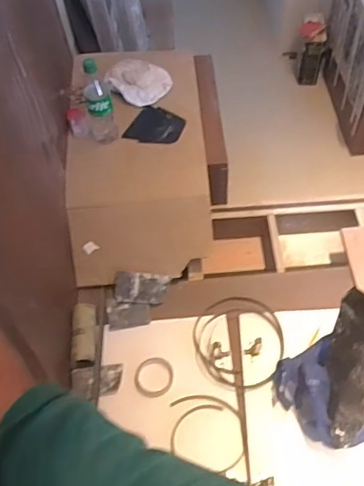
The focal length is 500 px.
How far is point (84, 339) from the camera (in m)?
1.139
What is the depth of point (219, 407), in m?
1.097
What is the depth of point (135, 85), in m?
1.394
